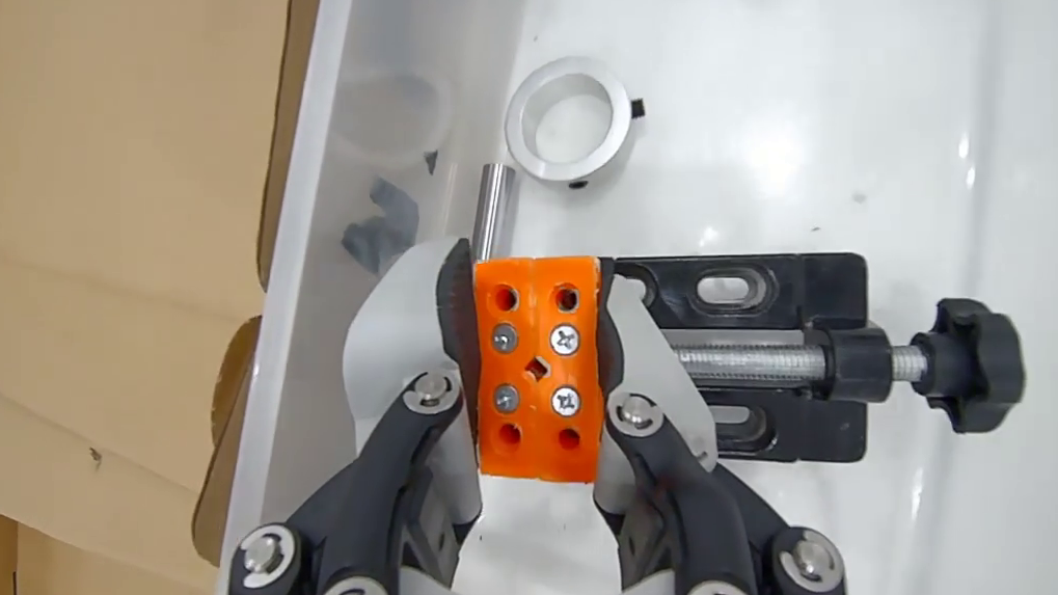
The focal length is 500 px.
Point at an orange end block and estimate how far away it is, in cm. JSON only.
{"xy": [540, 400], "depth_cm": 12.3}
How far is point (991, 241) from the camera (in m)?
0.15
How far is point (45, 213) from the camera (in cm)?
24.6
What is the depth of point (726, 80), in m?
0.18
